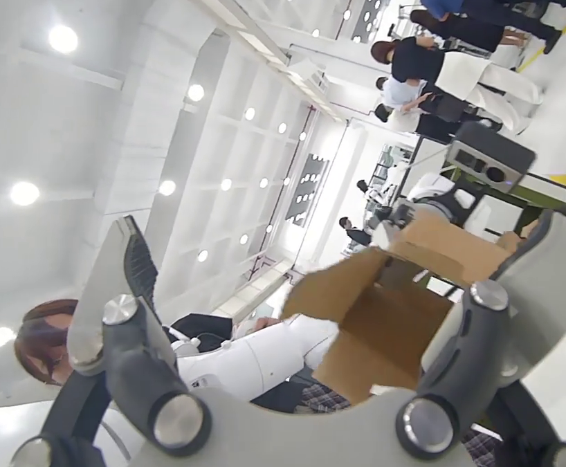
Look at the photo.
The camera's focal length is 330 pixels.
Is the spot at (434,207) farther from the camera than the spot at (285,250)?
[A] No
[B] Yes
A
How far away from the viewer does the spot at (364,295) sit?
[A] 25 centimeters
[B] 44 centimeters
A
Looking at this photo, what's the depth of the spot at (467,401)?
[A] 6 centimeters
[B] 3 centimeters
A
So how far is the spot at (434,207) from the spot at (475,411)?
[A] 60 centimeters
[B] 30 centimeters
B
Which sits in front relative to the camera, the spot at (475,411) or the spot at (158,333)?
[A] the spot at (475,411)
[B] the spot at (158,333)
A
